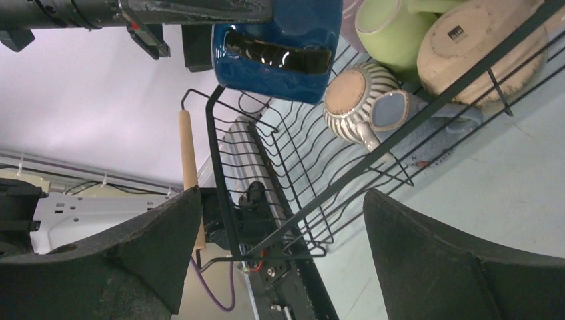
### Which direction, right or left, takes the gripper closer to the rack near (316,171)? Format: JSON
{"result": "right"}

### Would the gripper's fingertips stop short of the rack near (316,171) on a forward move of 100 millimetres? Format: JSON
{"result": true}

### Moving the gripper 110 millimetres ahead, are its fingertips carried past the dark blue cup? Format: JSON
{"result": true}

